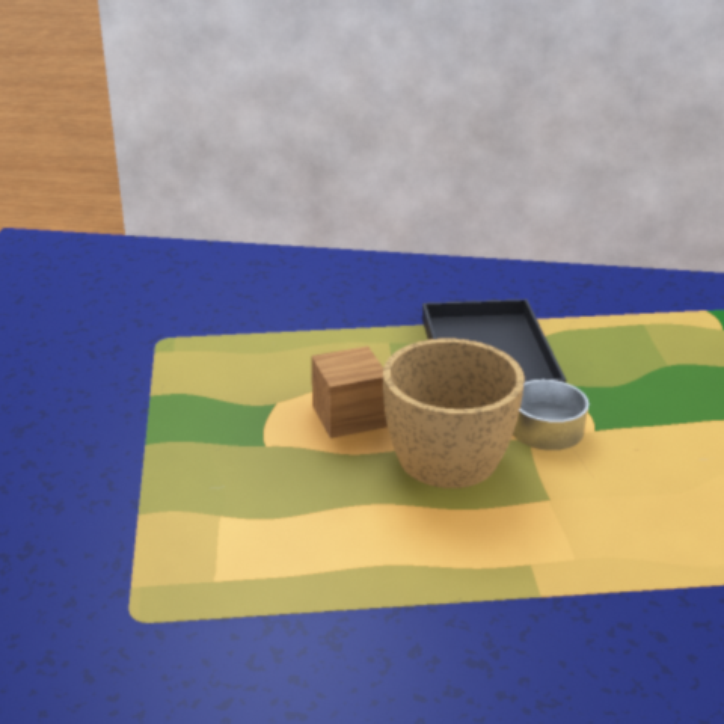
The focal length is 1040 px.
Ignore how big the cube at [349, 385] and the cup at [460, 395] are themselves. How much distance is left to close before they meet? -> 0.3 inches
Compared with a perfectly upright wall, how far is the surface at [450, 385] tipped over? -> 9°
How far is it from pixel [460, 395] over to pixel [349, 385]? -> 2.5 inches
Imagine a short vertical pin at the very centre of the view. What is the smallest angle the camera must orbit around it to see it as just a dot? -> 58°
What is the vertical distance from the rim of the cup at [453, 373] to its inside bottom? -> 1.9 inches
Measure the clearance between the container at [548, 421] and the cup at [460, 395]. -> 0.4 inches
